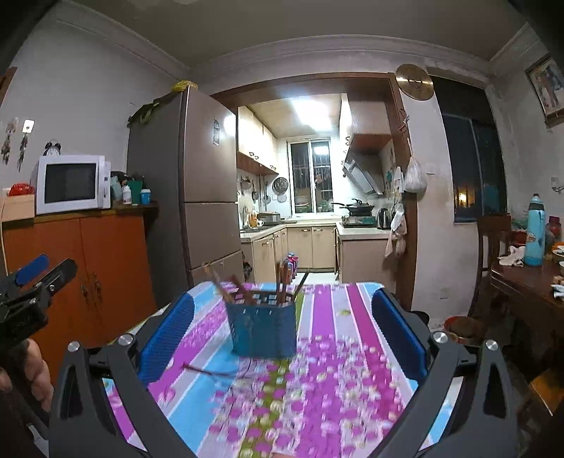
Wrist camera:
1. Determine the distance from the surface at column 298, row 244 to the surface at column 292, row 183. (Unit: meters)
about 1.2 m
2. what is distance of the surface at column 298, row 244 to the camera
(Unit: meters)
about 3.4 m
3. Determine whether the surface at column 292, row 183 or the surface at column 388, row 171 is closer to the camera.
the surface at column 388, row 171
